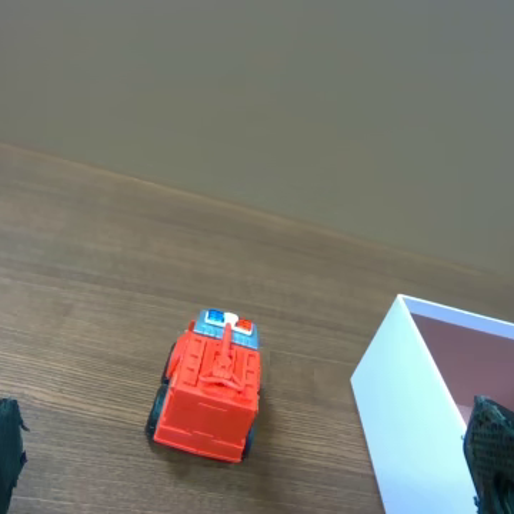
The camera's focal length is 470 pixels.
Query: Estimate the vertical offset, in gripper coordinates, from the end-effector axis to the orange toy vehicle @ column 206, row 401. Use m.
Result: Move 0.104m down.
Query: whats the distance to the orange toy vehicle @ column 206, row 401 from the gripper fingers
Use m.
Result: Close to 0.158m.
